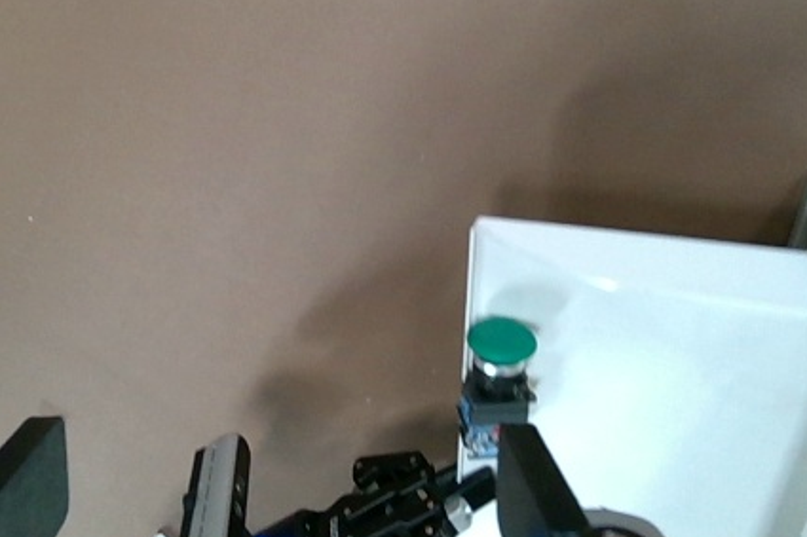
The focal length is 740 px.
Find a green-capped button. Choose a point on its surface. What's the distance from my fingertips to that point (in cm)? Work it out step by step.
Where the fingertips would meet: at (288, 441), depth ≈ 16.4 cm
Green-capped button: at (498, 340), depth ≈ 40.2 cm
Forward = object depth - fingertip depth = 40.2 - 16.4 = 23.8 cm
Right of the fingertips ≈ 9.9 cm
Down from the fingertips ≈ 3.2 cm
Total distance = √(forward² + right² + down²) = √(23.8² + 9.9² + 3.2²) = 26.0 cm
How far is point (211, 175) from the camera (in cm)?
52.5
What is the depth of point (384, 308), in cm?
53.7
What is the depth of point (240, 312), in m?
0.573
